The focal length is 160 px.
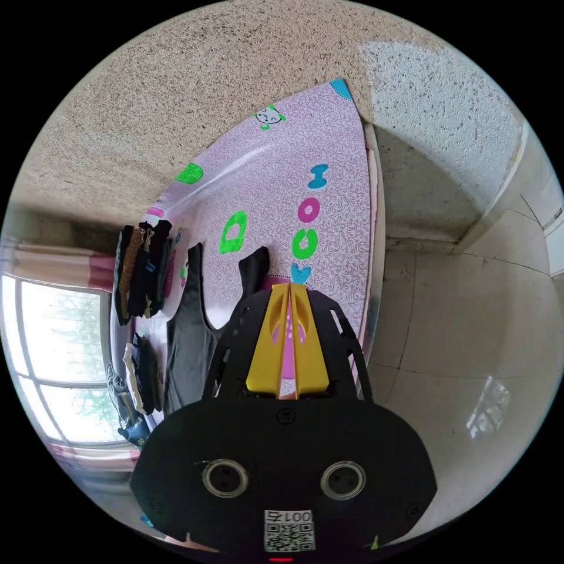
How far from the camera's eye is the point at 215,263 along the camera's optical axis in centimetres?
38.4

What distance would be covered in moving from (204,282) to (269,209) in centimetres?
24.6

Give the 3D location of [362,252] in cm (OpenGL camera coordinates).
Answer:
(10.6, 4.7, -20.4)

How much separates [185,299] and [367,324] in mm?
481

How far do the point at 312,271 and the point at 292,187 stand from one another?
6.84 inches

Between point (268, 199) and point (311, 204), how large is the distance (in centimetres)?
10.4

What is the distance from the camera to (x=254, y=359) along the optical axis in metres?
0.069

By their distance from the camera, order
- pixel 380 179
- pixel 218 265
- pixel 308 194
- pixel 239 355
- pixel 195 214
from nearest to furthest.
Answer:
pixel 239 355 → pixel 380 179 → pixel 308 194 → pixel 218 265 → pixel 195 214

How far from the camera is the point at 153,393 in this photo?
0.584m

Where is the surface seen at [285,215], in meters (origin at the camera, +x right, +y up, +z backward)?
(0.003, 0.131, -0.282)

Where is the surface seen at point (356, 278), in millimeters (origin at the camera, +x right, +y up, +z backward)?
(95, 12, -206)

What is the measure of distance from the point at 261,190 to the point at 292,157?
0.102 meters

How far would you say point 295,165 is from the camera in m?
0.285

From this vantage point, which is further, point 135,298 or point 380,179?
point 135,298

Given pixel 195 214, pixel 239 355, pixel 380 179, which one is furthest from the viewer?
pixel 195 214

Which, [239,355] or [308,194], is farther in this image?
[308,194]

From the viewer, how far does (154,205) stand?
0.604 metres

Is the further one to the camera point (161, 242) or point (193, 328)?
point (161, 242)

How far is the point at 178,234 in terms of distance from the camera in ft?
1.871

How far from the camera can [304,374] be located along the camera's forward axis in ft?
0.209

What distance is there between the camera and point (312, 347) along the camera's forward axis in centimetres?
7.5

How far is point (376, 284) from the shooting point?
0.195 meters

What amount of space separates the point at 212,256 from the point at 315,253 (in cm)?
27.8
